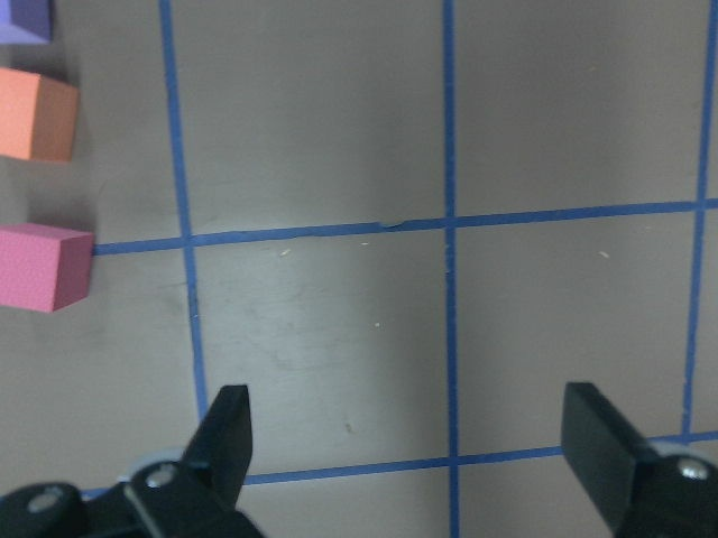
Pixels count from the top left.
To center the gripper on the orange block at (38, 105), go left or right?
left
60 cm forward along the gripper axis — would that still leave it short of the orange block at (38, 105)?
nope
